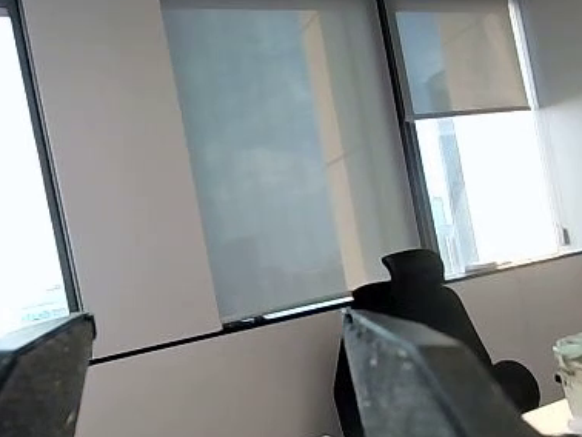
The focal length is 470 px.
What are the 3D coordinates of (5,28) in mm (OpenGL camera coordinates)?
(-961, 637, -1594)

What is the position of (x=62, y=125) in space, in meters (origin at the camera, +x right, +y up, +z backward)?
(-0.755, 0.308, -1.538)

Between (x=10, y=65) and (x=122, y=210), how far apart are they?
2.000ft

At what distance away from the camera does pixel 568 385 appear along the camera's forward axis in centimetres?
87.8

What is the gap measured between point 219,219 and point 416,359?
5.582 feet

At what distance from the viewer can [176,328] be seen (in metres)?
1.529

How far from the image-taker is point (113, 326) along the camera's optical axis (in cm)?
144.7

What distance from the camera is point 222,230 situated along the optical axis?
5.731 feet

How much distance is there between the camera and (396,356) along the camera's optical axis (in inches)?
3.01

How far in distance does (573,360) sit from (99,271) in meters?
1.285

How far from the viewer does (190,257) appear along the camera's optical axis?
1612 mm

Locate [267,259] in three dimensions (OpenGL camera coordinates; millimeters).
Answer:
(-93, -157, -1807)

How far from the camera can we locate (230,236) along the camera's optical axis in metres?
1.755

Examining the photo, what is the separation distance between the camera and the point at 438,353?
74 mm

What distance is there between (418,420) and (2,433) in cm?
6.1

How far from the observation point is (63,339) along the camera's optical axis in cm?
7.9

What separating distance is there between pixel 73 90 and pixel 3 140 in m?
0.286
